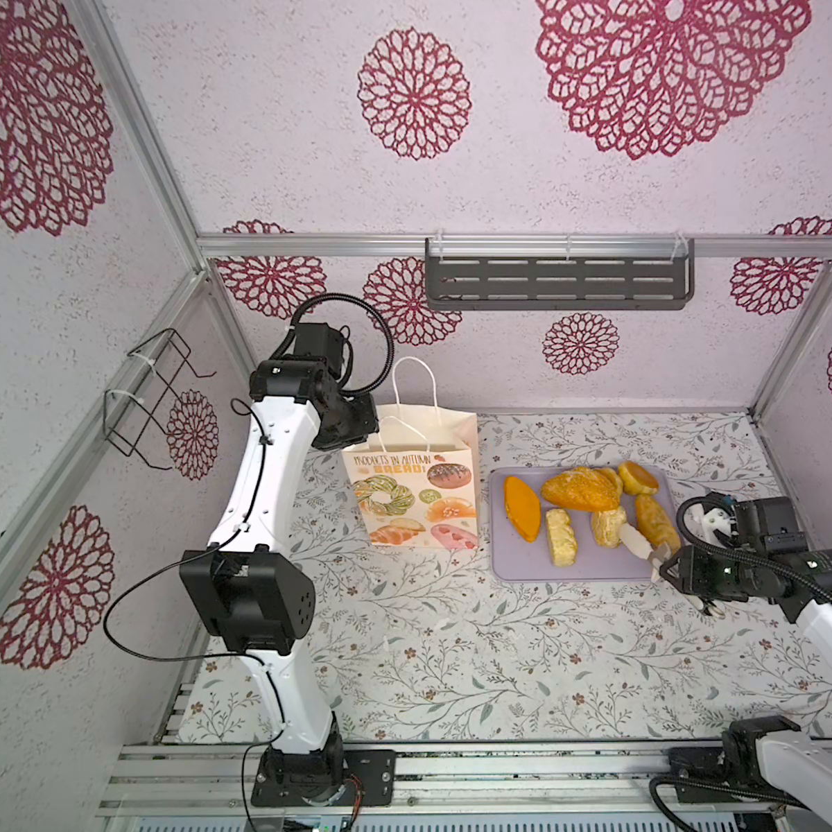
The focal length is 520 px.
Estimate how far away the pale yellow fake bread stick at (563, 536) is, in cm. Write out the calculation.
Opposite edges: (559, 507), (567, 566)
Real size ≈ 11.2 cm
Apparent size = √((567 - 559)² + (566 - 507)²) = 60 px
Depth = focal length × real size / apparent size = 520 × 11.2 / 60 = 97.1 cm
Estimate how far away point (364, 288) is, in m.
1.033
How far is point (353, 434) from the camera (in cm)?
75.4
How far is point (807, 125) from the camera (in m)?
0.818
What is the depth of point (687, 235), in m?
0.938
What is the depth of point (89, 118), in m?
0.719
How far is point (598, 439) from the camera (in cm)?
118.8
